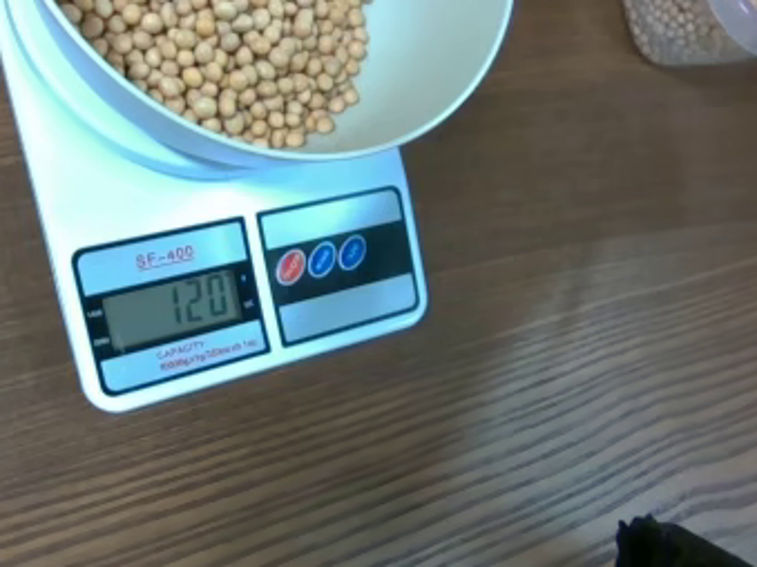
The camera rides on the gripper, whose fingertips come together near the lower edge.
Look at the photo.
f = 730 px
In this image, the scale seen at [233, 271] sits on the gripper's left.
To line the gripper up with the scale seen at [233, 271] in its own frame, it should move 0.03 m left and 0.04 m down.
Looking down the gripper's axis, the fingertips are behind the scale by 0.19 m.
